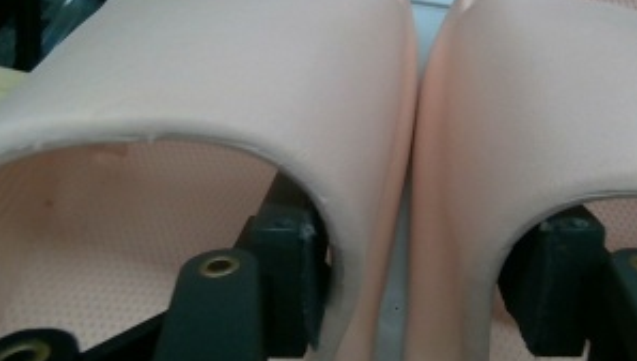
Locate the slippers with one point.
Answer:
(420, 101)

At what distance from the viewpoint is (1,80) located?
1.355ft

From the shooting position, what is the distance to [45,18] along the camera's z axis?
4.753 ft

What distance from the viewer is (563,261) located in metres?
0.069

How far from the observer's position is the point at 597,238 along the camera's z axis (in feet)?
0.222

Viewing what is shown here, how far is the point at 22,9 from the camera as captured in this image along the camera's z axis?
134.4cm

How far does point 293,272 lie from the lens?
76 millimetres
